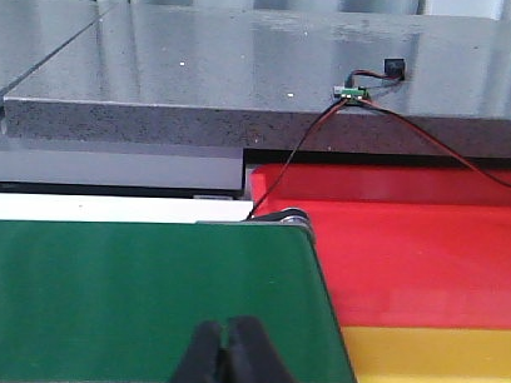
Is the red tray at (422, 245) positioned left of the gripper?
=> No
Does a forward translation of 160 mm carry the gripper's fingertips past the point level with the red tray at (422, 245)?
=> No
